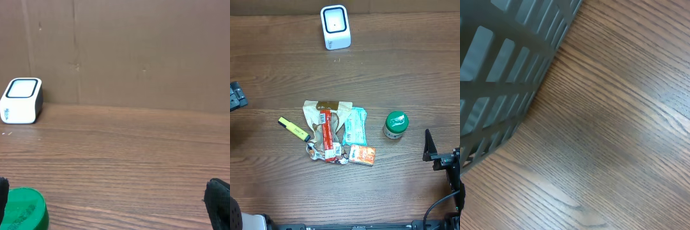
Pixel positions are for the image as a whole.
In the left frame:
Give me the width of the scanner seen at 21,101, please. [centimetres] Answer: 10.4
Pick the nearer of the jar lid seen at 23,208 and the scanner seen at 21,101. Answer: jar lid
